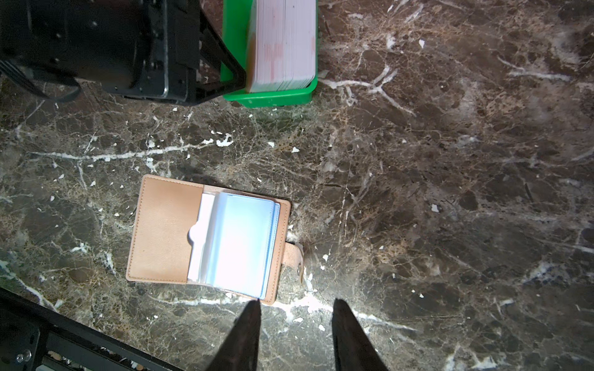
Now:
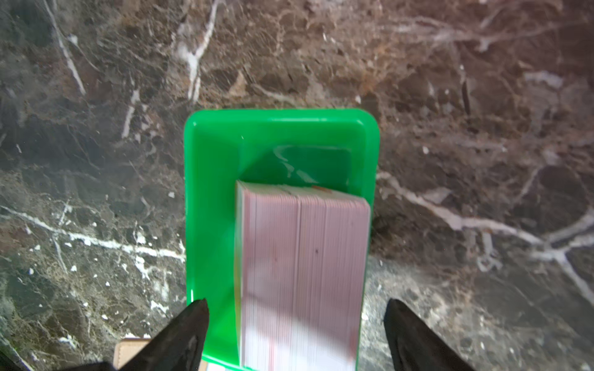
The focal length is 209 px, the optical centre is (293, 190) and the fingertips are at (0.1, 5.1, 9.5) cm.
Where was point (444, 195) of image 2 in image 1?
[326, 73]
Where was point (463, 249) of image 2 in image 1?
[339, 97]
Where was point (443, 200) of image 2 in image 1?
[326, 75]
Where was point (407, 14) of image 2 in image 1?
out of view
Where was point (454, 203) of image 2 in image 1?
[331, 76]
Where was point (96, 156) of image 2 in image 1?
[121, 96]
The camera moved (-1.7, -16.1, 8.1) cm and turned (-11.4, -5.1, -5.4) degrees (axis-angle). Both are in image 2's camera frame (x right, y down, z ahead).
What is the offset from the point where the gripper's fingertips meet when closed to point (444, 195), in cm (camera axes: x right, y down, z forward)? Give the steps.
In image 1: (326, 73)
Lens distortion: small, but non-square pixels can throw off triangulation
Estimated depth ≈ 11.7 cm
Right of the camera = (x - centre x) × depth / focal length = (444 - 293) × 11.7 / 209 = 8.5 cm
Down from the camera = (y - centre y) × depth / focal length = (195 - 190) × 11.7 / 209 = 0.3 cm
Offset = (right, down, depth) - fingertips = (8.5, 0.3, 11.7) - (0.1, 5.1, 9.5) = (8.4, -4.8, 2.2) cm
Between the fingers? no
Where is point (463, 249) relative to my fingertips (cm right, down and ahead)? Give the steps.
In image 1: (339, 97)
Lens distortion: small, but non-square pixels can throw off triangulation
Estimated depth ≈ 11.7 cm
Right of the camera ≈ 9.5 cm
Down from the camera ≈ 3.1 cm
Offset = (right, down, depth) - fingertips = (9.5, 3.1, 11.7) - (0.1, 5.1, 9.5) = (9.4, -2.0, 2.2) cm
Between the fingers? no
